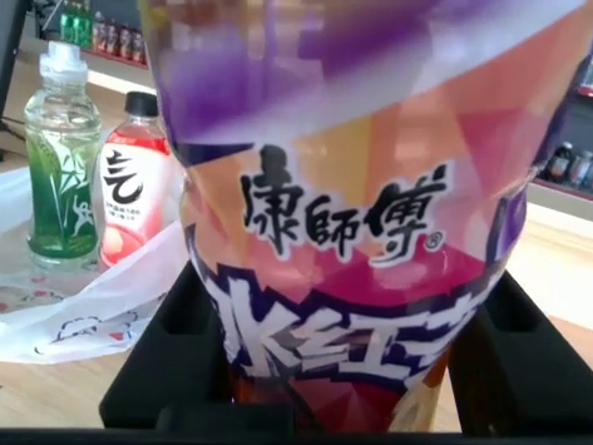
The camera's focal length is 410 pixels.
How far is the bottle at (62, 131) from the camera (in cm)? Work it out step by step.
Actual size ≈ 22.4 cm
Edges: (60, 43), (67, 268)
Apparent size = √((67 - 60)² + (268 - 43)²) = 225 px
Depth = focal length × actual size / apparent size = 410 × 22.4 / 225 = 40.8 cm
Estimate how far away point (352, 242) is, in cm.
6.0
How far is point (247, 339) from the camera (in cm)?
7.4
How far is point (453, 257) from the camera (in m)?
0.064
